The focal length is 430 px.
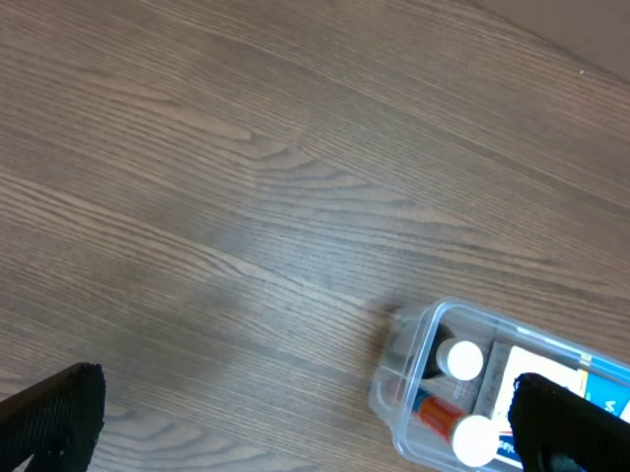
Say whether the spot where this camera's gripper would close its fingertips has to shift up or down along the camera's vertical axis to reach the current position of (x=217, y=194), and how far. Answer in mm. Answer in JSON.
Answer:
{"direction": "up", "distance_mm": 74}

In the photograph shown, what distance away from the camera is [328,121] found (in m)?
0.447

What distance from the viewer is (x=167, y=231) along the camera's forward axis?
1.307 ft

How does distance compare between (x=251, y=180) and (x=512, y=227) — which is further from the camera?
(x=512, y=227)

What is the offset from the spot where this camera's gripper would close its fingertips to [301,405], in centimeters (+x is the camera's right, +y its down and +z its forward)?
(-1.1, 13.0, 31.4)

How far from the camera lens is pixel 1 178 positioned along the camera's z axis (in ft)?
1.218

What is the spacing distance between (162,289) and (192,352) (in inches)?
2.55

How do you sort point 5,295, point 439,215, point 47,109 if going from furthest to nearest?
point 439,215, point 47,109, point 5,295

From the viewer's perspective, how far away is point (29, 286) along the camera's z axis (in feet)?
1.204

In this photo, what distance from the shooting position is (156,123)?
407 millimetres

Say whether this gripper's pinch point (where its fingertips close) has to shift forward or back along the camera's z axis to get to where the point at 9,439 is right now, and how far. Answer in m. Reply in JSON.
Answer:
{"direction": "back", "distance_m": 0.030}

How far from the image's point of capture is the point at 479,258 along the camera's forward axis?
0.469 metres

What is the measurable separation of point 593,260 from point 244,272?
406 mm

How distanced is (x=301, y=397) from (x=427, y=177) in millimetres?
264

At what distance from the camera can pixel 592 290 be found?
1.634 ft

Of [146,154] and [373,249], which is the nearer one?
[146,154]

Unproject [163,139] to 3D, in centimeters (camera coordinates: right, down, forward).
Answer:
(-14.6, -9.3, 40.7)

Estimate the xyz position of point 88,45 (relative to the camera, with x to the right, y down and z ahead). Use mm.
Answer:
(-217, -183, 401)

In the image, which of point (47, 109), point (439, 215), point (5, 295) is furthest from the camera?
point (439, 215)

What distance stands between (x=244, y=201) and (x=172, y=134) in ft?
0.310

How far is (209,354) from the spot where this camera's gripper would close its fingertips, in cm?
32.4

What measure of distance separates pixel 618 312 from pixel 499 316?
25.3 cm

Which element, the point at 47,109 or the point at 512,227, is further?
the point at 512,227

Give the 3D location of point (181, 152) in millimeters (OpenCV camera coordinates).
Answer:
(-129, -80, 409)

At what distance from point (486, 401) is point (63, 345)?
1.328 feet

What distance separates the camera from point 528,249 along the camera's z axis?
48.4 centimetres

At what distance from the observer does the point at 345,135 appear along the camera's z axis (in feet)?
1.475
